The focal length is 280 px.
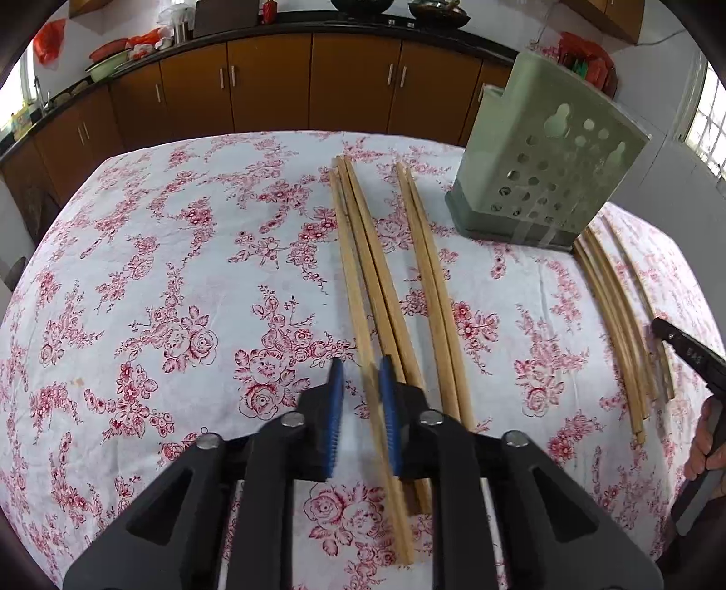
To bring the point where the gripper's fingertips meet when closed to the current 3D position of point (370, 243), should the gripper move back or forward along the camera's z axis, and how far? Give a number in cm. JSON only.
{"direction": "forward", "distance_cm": 4.2}

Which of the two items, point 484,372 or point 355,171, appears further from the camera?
point 355,171

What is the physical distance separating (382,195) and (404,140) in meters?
0.111

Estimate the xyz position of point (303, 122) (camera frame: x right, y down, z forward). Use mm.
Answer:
(-272, -801, 1106)

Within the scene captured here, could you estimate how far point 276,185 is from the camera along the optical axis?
201 millimetres

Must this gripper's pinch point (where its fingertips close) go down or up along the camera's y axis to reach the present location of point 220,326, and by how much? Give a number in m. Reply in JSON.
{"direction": "up", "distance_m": 0.018}

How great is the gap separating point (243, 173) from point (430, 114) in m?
1.218

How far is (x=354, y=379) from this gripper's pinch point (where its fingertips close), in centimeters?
0.7

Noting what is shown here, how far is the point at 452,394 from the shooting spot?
4.79 inches

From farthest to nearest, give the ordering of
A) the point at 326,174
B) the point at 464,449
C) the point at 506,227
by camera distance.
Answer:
the point at 326,174 > the point at 506,227 > the point at 464,449

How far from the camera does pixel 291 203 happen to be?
0.191 m

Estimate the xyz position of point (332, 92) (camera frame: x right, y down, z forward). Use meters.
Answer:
(-0.131, -0.888, 0.989)

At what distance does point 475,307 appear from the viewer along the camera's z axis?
157 mm

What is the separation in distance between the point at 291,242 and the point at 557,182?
18.6cm

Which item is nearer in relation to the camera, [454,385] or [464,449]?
[464,449]

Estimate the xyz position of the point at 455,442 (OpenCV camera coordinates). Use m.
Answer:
(0.026, 0.040, 0.066)

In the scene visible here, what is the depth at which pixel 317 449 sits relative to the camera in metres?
0.070

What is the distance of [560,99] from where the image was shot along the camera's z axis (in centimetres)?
9.5

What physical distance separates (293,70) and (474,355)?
1.282m

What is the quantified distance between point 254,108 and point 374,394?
1.357 meters

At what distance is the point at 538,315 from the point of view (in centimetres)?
16.0

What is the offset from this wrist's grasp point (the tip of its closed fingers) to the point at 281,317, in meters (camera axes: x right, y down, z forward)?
(-0.041, -0.023, 0.010)

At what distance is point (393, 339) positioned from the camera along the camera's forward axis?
0.138m

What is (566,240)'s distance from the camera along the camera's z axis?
19.9 cm

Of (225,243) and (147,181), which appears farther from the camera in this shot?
(147,181)

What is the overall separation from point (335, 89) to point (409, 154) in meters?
1.060

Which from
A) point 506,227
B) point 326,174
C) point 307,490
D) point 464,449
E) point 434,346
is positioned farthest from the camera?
point 326,174
